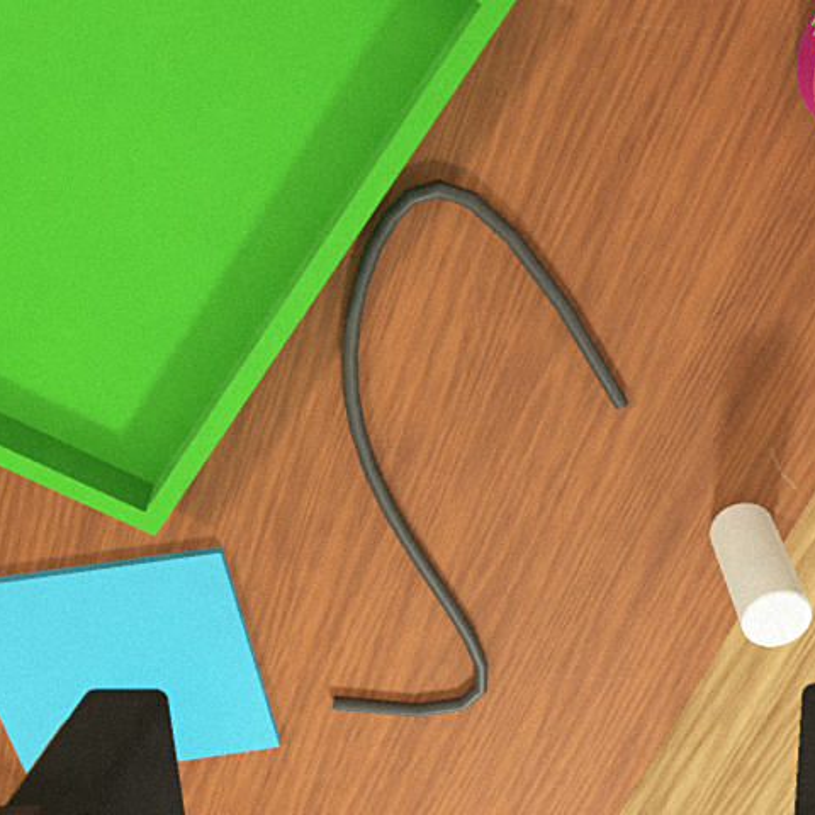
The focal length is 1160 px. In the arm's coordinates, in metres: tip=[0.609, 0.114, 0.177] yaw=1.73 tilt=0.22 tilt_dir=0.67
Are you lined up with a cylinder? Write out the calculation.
Cylinder: at (759, 576)
Where the gripper would land: (444, 95)
Error right in the picture ≈ 0.104 m
Error up in the picture ≈ -0.176 m
Picture right, in the arm's axes = (cos(yaw), sin(yaw)) = (cos(1.73), sin(1.73)) = (-0.159, 0.987)
Picture up, in the arm's axes = (-sin(yaw), cos(yaw)) = (-0.987, -0.159)
Move = error right * picture right + error up * picture up = 0.104 * (-0.159, 0.987) + (-0.176) * (-0.987, -0.159) = (0.157, 0.131) m
Target = tip + move = (0.609, 0.114) + (0.157, 0.131) = (0.766, 0.245) m
Distance to move = sqrt(0.157^2 + 0.131^2) = 0.204 m
Lined up (within 0.02 m)? 0.204 >= 0.02, so no
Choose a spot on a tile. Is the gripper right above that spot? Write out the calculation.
Tile: at (119, 646)
Where the gripper would land: (444, 95)
Error right in the picture ≈ -0.144 m
Error up in the picture ≈ -0.219 m
Picture right, in the arm's axes = (cos(yaw), sin(yaw)) = (cos(1.73), sin(1.73)) = (-0.159, 0.987)
Picture up, in the arm's axes = (-sin(yaw), cos(yaw)) = (-0.987, -0.159)
Move = error right * picture right + error up * picture up = -0.144 * (-0.159, 0.987) + (-0.219) * (-0.987, -0.159) = (0.239, -0.107) m
Target = tip + move = (0.609, 0.114) + (0.239, -0.107) = (0.848, 0.007) m
Distance to move = sqrt(0.239^2 + (-0.107)^2) = 0.262 m
Lined up (within 0.02 m)? 0.262 >= 0.02, so no
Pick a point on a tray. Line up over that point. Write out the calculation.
Tray: at (121, 213)
Where the gripper would land: (444, 95)
Error right in the picture ≈ -0.106 m
Error up in the picture ≈ -0.039 m
Picture right, in the arm's axes = (cos(yaw), sin(yaw)) = (cos(1.73), sin(1.73)) = (-0.159, 0.987)
Picture up, in the arm's axes = (-sin(yaw), cos(yaw)) = (-0.987, -0.159)
Move = error right * picture right + error up * picture up = -0.106 * (-0.159, 0.987) + (-0.039) * (-0.987, -0.159) = (0.055, -0.098) m
Target = tip + move = (0.609, 0.114) + (0.055, -0.098) = (0.664, 0.016) m
Distance to move = sqrt(0.055^2 + (-0.098)^2) = 0.112 m
Lined up to begin with (within 0.02 m)? 0.112 >= 0.02, so no
